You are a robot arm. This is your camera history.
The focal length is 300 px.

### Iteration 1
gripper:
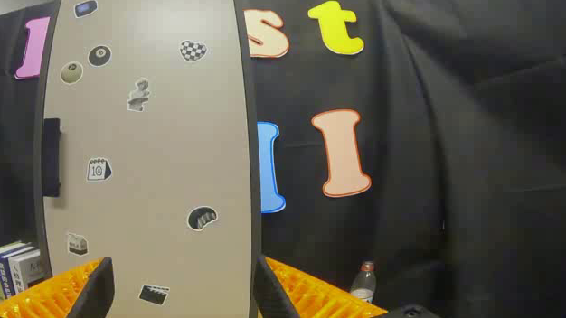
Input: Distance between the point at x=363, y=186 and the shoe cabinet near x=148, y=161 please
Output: approximately 0.827 metres
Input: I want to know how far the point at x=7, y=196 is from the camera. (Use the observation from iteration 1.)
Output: approximately 0.753 metres
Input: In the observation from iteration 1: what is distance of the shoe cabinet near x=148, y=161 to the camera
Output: approximately 0.444 metres

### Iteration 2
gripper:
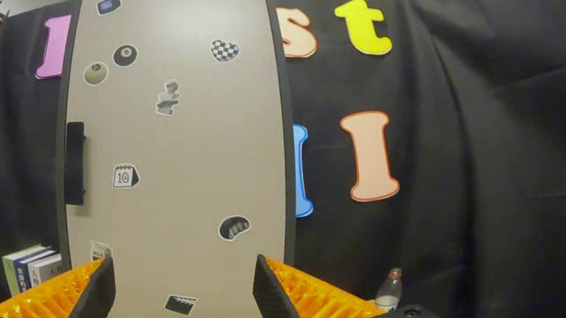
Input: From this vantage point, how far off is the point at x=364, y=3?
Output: approximately 1.104 metres

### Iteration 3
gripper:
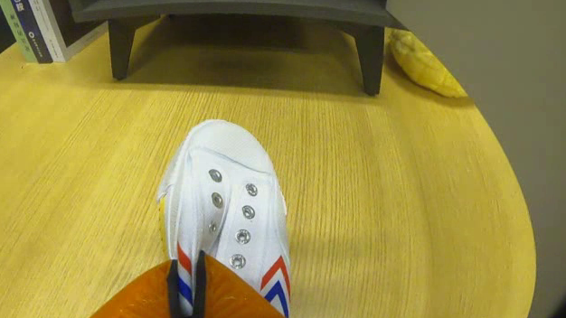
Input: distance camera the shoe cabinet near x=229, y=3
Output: approximately 0.240 metres
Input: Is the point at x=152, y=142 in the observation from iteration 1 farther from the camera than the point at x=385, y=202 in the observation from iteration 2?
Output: no
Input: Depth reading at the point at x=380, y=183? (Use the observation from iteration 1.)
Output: approximately 1.073 metres
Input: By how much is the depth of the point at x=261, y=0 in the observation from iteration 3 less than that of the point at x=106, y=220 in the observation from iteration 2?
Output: 0.162 metres
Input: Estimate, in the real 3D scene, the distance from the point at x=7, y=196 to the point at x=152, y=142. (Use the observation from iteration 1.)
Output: approximately 0.886 metres
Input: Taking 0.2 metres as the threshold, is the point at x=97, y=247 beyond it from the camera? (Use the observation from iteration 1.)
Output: yes
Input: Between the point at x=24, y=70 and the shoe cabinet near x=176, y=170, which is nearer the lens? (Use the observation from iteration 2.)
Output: the shoe cabinet near x=176, y=170
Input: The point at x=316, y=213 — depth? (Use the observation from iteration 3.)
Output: approximately 0.245 metres
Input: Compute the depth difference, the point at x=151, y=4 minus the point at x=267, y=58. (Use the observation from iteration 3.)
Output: approximately -0.158 metres
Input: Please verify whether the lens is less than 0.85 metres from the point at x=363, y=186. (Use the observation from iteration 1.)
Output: no
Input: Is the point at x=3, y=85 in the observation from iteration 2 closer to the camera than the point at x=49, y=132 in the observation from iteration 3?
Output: no
